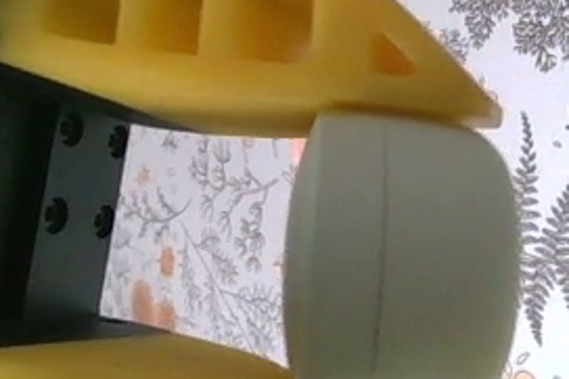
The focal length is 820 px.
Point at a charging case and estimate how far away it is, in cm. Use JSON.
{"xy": [408, 266], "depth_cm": 8.8}
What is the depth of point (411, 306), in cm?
8.8
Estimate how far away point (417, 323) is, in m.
0.088
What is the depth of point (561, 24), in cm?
27.0
